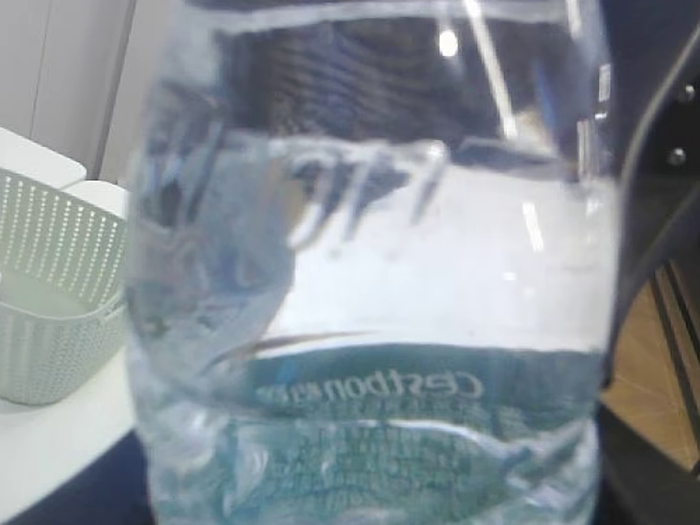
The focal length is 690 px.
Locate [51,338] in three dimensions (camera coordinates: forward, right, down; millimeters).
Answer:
(460, -195, 49)

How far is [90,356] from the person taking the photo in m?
0.50

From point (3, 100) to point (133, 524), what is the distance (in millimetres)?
1631

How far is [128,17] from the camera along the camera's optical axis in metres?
1.73

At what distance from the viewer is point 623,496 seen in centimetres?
7.7

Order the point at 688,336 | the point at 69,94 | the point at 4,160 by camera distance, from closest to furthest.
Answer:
the point at 4,160 < the point at 69,94 < the point at 688,336

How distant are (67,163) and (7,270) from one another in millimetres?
255

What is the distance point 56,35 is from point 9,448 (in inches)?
52.08

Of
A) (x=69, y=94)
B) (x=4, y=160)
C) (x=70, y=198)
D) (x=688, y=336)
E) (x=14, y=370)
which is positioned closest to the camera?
(x=14, y=370)

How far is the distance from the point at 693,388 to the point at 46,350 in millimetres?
2436

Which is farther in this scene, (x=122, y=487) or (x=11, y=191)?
(x=11, y=191)

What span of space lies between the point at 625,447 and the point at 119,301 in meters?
0.46

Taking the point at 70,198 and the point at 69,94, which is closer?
the point at 70,198

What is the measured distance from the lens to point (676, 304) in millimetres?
3025

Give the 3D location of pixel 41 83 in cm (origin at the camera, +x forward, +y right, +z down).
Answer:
(157.7, -70.3, -40.9)

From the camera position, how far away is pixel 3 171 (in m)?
0.59

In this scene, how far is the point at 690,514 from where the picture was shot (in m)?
0.07

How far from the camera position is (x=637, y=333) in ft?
8.67

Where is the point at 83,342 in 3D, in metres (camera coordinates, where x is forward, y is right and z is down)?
(0.478, -0.181, 0.054)

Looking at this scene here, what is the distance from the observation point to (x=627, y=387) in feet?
7.48

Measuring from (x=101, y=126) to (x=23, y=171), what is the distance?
46.94 inches

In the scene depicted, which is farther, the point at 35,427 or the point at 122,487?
the point at 35,427

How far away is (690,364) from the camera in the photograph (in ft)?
8.44
